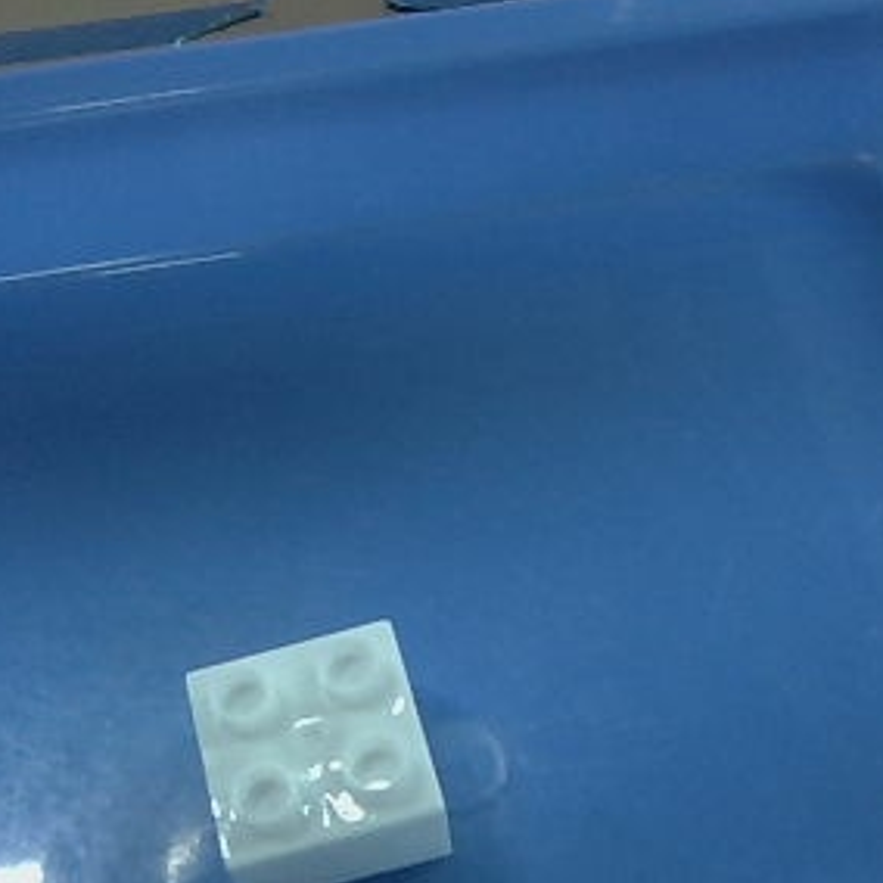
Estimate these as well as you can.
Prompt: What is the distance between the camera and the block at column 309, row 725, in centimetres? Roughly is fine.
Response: About 21 cm

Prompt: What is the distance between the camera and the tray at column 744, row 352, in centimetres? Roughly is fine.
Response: About 26 cm

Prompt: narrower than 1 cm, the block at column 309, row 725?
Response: No

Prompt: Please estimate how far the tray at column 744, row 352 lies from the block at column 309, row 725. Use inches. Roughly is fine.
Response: About 4 in

